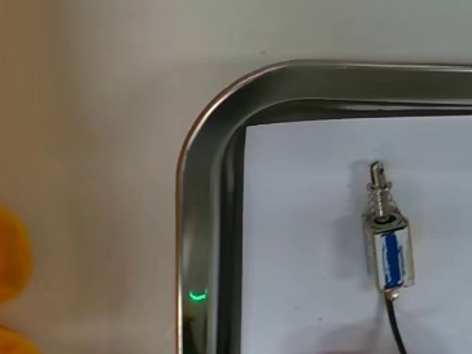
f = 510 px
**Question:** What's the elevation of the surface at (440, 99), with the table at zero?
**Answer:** 1.3 inches.

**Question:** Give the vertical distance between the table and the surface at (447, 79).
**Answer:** 1.3 inches.

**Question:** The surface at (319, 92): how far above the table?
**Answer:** 1.3 inches.

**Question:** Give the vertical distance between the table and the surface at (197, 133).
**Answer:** 1.3 inches.

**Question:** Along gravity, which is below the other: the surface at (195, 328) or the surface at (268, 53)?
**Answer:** The surface at (268, 53).

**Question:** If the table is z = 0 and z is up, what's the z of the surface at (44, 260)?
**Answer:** 0.0 inches.

